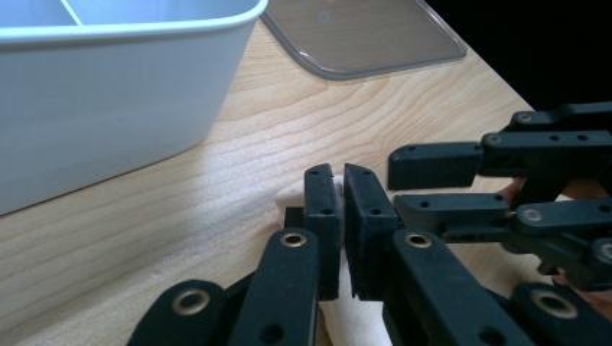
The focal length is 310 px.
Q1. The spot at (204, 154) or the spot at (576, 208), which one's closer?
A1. spot at (576, 208)

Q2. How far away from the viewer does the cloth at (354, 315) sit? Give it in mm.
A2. 109

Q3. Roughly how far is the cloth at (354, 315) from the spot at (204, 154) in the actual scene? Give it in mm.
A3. 103

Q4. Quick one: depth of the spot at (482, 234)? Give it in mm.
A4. 119

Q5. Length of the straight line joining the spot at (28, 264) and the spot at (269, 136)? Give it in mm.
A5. 120

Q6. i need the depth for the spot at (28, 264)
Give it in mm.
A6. 105

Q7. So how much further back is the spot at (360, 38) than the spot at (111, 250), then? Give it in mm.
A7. 186

